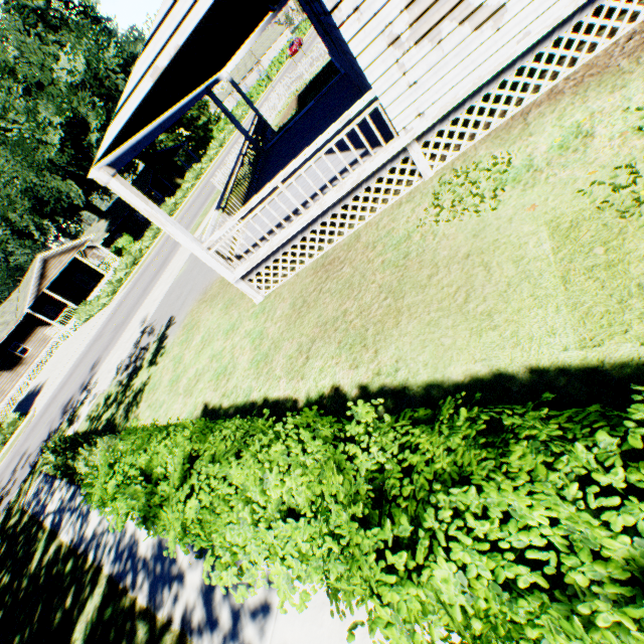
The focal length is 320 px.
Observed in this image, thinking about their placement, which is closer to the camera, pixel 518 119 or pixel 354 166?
pixel 518 119

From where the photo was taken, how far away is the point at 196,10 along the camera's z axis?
482 cm

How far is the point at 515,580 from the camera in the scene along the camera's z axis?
142cm

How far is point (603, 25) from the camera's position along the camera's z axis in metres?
5.81

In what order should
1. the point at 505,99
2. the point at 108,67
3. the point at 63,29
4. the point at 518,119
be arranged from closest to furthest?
1. the point at 518,119
2. the point at 505,99
3. the point at 108,67
4. the point at 63,29

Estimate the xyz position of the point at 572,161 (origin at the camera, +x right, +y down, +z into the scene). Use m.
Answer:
(3.54, -2.27, 4.56)

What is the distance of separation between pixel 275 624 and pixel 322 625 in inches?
26.2

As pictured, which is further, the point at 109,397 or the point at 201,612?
the point at 109,397

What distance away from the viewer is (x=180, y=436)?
3924mm

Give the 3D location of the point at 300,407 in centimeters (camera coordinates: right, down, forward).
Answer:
(-36, 142, 536)

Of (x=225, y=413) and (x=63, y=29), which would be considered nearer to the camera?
(x=225, y=413)

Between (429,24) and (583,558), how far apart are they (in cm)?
681

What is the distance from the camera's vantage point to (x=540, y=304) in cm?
371

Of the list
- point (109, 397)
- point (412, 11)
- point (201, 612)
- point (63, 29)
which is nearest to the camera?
point (201, 612)

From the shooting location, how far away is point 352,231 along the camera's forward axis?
7535 millimetres

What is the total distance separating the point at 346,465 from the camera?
218 centimetres

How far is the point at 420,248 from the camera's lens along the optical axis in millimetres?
5652

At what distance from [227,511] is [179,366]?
25.9 feet

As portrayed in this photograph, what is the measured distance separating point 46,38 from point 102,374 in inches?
1580

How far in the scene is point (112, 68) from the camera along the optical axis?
101 feet

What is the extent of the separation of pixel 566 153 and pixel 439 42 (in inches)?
107

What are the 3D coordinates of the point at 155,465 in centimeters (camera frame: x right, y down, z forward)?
(-199, 172, 385)

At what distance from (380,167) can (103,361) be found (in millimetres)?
17548
